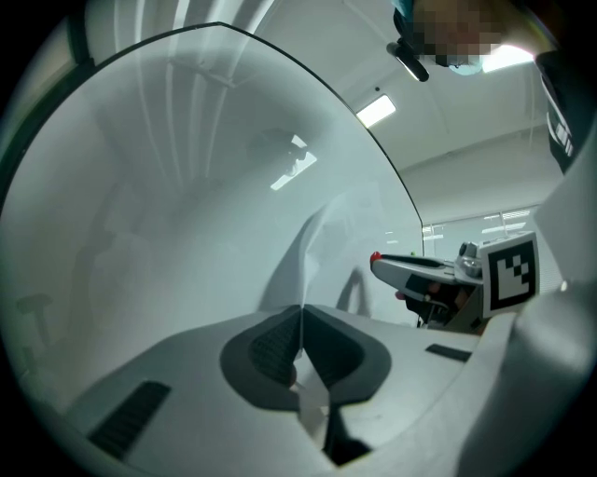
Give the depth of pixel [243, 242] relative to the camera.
112 millimetres
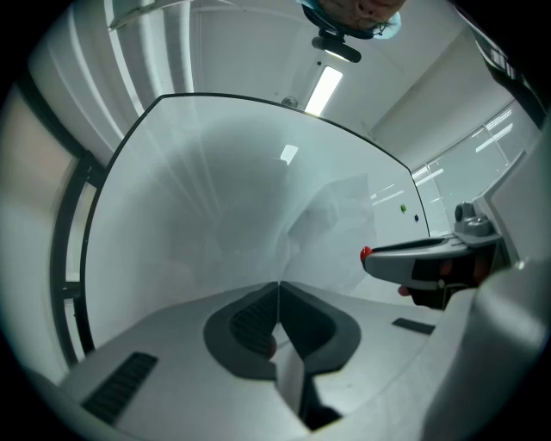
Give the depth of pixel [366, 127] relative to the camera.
1751 millimetres
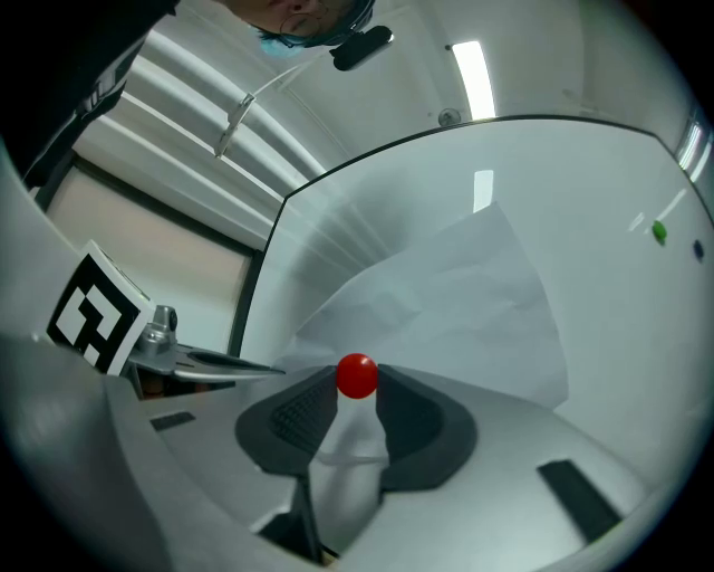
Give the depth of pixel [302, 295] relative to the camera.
314 millimetres
